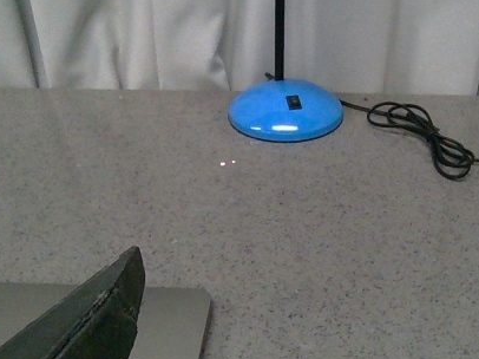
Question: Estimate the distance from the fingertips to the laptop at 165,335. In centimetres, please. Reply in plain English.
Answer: It's 24 cm.

